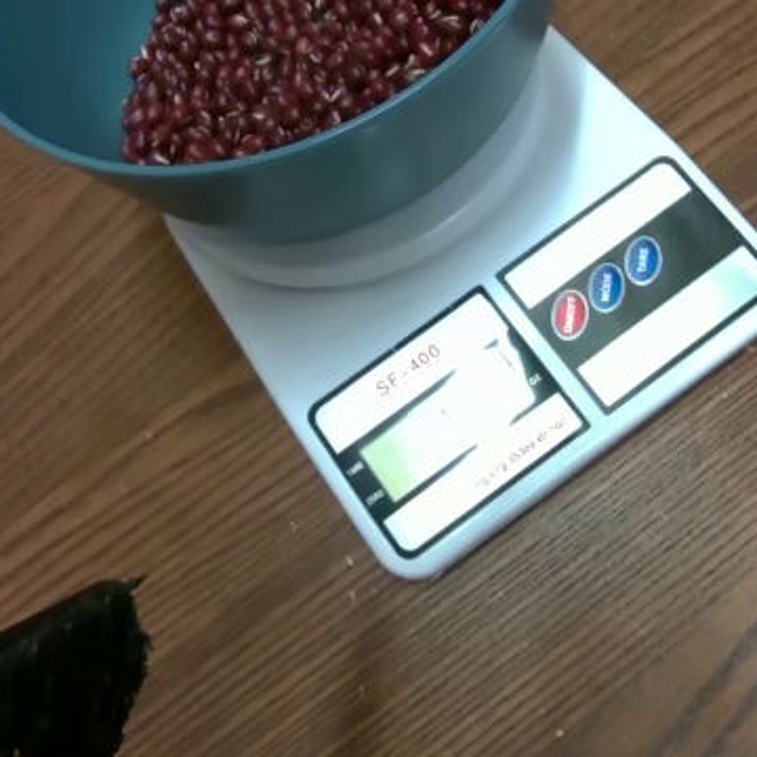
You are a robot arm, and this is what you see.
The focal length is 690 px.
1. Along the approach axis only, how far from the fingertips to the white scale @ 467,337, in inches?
4.9 in
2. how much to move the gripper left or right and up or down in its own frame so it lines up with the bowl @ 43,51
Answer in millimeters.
Left by 128 mm, up by 72 mm
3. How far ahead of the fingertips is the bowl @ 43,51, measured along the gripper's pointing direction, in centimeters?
15.0 cm
